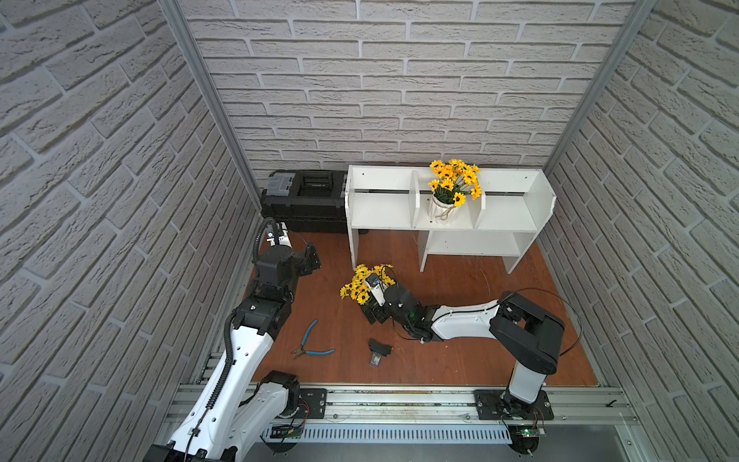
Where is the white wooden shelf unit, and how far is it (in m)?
(512, 205), 0.902 m
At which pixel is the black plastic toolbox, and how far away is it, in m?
(299, 201), 1.016 m
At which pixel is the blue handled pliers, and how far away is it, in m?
(301, 351), 0.840 m
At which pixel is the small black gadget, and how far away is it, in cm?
(378, 351), 83.5 cm
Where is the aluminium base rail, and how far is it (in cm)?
(377, 405), 77.1 cm
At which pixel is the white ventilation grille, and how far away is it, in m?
(414, 434), 0.720 m
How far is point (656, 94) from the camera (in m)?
0.68
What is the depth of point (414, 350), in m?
0.85
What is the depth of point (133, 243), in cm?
61.8
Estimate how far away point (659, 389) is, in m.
0.68
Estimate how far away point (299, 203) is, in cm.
102.8
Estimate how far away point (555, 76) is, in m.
0.86
